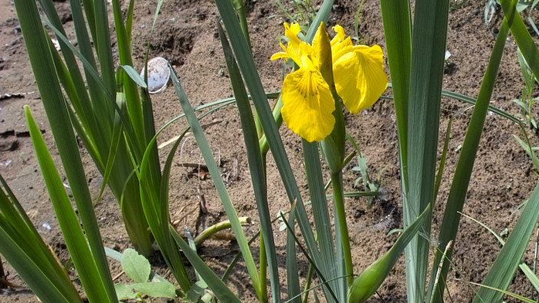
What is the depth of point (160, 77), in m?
1.914
